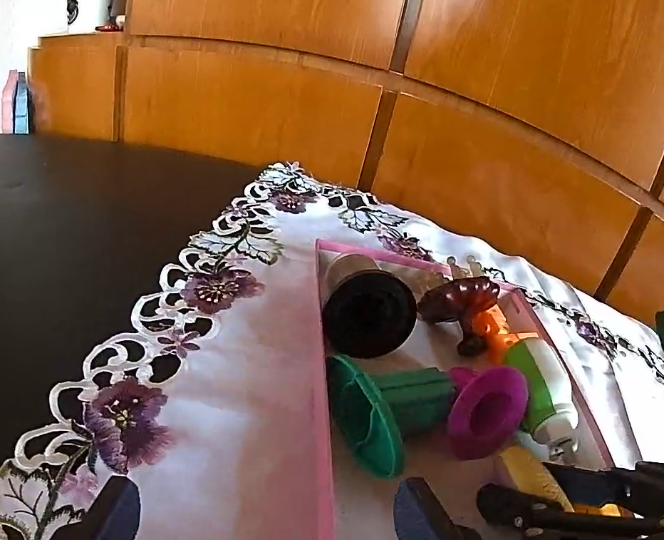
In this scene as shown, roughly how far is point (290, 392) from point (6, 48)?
1550 mm

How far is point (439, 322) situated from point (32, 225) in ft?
1.243

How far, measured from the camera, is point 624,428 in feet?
1.006

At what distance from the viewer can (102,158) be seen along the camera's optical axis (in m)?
0.528

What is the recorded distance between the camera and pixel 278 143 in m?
0.590

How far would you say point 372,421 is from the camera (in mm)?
197

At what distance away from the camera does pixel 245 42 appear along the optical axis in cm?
53.1

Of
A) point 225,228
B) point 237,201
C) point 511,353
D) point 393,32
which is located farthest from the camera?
point 393,32

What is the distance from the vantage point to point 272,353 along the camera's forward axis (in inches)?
10.54

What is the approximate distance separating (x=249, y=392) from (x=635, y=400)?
0.382 m

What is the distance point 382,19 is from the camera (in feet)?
1.597

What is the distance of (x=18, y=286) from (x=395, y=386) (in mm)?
278

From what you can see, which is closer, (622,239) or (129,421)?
(129,421)

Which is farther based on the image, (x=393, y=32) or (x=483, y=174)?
(x=483, y=174)

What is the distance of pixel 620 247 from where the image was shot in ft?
1.777

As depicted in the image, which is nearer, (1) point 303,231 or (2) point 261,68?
(1) point 303,231

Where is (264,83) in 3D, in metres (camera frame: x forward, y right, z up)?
(0.553, -0.080, 0.256)

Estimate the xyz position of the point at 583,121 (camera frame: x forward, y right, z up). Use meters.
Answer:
(0.483, 0.330, 0.209)

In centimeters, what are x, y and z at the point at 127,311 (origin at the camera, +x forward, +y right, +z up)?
(27.3, -13.8, -2.4)

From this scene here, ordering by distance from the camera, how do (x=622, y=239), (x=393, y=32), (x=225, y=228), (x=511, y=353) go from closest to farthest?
(x=511, y=353) < (x=225, y=228) < (x=393, y=32) < (x=622, y=239)

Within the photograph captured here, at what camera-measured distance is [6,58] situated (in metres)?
1.050

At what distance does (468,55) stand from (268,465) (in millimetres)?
511

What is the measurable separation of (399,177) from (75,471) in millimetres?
515
